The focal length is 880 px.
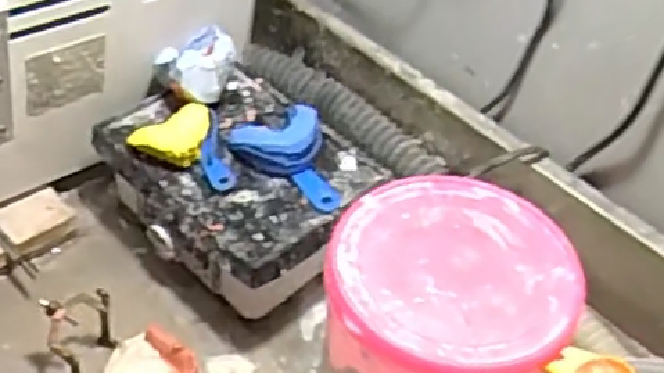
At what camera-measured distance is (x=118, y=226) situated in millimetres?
769

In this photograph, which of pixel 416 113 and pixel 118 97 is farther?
pixel 416 113

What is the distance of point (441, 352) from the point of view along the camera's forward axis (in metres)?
0.513

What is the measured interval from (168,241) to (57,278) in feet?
0.337

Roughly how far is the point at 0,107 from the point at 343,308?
275 mm

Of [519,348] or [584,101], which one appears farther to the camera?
[584,101]

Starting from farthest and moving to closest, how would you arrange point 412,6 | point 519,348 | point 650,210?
point 412,6 > point 650,210 > point 519,348

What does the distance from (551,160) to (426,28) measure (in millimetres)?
158

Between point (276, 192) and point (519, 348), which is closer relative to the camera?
point (519, 348)

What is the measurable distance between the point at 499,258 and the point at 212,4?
13.44 inches

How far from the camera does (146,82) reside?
0.732 metres

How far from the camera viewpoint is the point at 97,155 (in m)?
0.746

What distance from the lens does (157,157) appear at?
695 mm

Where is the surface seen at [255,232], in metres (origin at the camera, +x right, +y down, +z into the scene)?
(-0.058, 0.035, 0.663)

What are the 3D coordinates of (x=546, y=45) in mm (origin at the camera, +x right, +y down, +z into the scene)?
(170, -112, 702)

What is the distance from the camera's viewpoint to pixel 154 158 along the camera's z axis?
2.280ft

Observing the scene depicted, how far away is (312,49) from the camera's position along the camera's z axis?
86.0 centimetres

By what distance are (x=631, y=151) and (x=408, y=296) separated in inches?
10.22

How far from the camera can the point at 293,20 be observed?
0.880 meters

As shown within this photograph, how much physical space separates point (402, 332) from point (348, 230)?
82mm

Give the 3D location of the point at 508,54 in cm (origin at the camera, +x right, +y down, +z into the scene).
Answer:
(14.6, -10.9, 73.2)

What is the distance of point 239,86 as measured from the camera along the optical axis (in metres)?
0.773

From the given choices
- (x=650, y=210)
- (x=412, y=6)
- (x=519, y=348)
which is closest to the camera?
(x=519, y=348)
